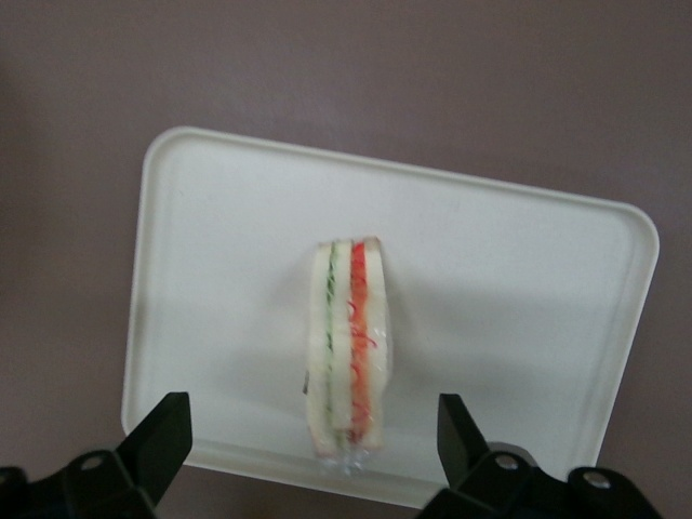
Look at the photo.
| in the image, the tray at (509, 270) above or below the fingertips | above |
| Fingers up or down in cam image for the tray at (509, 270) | up |
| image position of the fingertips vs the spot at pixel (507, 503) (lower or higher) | higher |
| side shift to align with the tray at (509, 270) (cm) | right by 13.4 |
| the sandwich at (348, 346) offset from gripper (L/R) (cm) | right by 1.3 |
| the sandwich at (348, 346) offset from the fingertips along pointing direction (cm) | 10.0 |
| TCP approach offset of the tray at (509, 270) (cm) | 15.7 |
